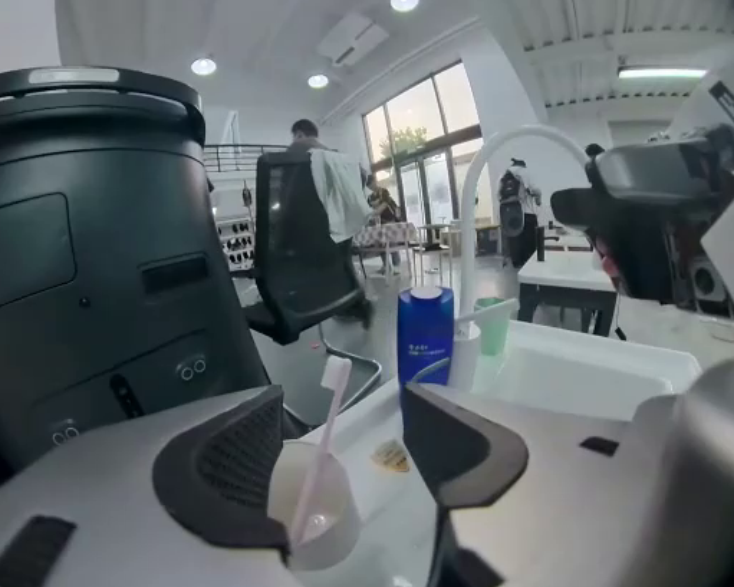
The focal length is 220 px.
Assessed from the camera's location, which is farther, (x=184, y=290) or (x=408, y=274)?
(x=408, y=274)

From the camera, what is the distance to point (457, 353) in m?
0.24

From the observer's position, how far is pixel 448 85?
353.1 cm

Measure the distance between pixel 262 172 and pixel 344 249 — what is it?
46.5cm

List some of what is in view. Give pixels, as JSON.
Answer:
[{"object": "pale pink toothbrush", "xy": [325, 434]}, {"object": "translucent white cup", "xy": [319, 518]}]

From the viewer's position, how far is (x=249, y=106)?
150.15 inches

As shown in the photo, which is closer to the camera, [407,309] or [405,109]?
[407,309]

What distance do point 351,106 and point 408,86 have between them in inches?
65.02

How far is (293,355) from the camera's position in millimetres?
1397

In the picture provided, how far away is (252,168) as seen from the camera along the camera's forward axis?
455.0 cm

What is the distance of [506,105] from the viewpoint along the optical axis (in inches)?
114.97

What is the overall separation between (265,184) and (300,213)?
146 millimetres

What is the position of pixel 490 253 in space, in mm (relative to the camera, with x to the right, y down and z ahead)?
(2678, -829, 4360)

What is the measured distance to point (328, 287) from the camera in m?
0.83

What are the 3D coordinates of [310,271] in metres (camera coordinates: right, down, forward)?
(-0.202, -0.077, 0.760)

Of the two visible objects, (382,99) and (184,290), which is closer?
(184,290)

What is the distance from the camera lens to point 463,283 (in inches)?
9.84

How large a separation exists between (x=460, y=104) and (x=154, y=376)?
19.480 ft
